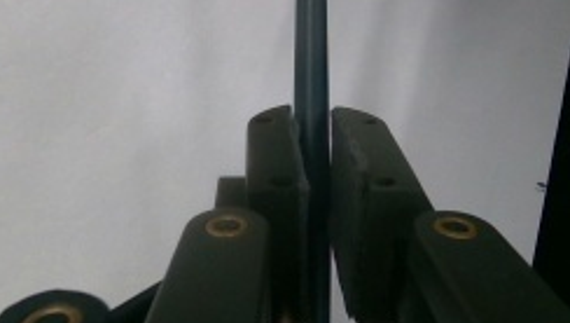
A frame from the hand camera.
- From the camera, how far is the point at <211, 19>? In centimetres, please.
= 19.1
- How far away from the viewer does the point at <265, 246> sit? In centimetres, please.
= 7.6
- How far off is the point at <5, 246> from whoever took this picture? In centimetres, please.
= 16.2
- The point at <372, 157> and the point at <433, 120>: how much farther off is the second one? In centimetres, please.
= 8.2
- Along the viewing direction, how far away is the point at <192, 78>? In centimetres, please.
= 18.3
